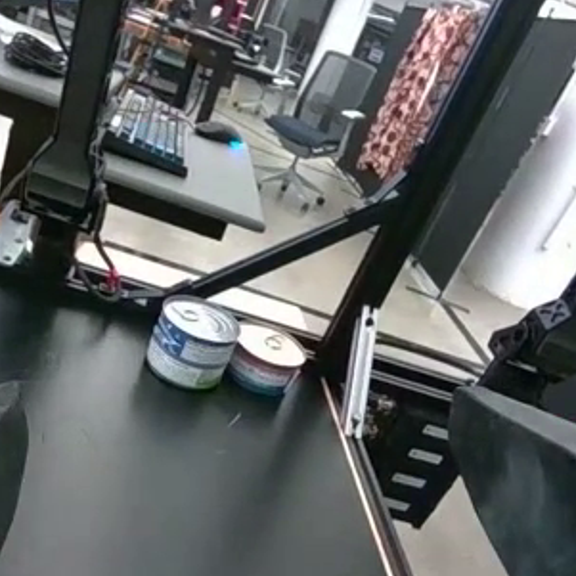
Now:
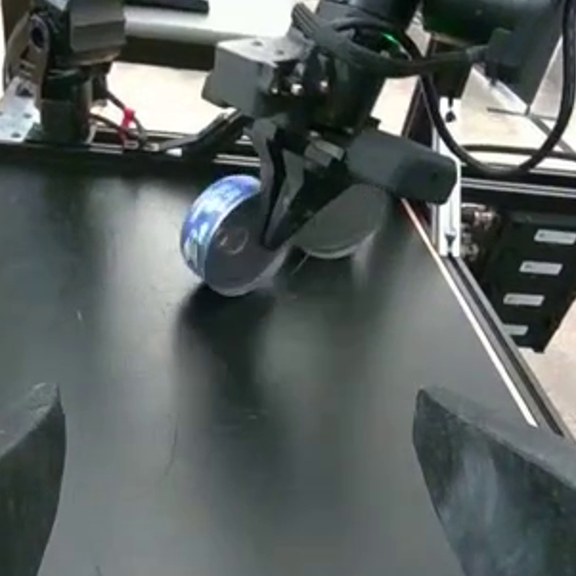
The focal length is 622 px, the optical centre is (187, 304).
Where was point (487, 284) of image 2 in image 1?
[379, 464]
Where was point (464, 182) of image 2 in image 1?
[373, 374]
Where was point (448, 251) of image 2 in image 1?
[352, 432]
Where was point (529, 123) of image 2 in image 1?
[439, 308]
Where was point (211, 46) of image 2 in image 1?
[188, 210]
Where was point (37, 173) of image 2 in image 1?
[20, 298]
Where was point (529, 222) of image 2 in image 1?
[420, 417]
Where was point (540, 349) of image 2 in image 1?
[417, 526]
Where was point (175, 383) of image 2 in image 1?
[115, 512]
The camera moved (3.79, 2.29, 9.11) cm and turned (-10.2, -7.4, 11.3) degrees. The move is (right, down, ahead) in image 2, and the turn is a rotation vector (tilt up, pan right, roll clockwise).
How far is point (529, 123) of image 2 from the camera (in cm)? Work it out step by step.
Match in image 1: (439, 308)
Lens distortion: small
With the camera's turn undone = (439, 308) rotated by (10.2, 7.4, -11.3) degrees = (529, 131)
Shift in y = 131 − 123 = 8 px, too small to triangulate
Estimated depth ≈ 322.2 cm
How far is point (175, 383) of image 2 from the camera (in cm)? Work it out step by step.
Match in image 1: (115, 512)
Lens distortion: small
With the camera's turn undone = (115, 512) rotated by (10.2, 7.4, -11.3) degrees = (226, 397)
Shift in x = 226 − 175 = 51 px
Pixels from centre = 226 − 187 = 39 px
Depth = (focal length × move right − pixels from centre × move ahead) ÷ shift = (622 × 3.79 − 39 × 9.11) ÷ 51 = (2357.38 − 355.29) ÷ 51 = 2002.09 ÷ 51 = 39.3 cm
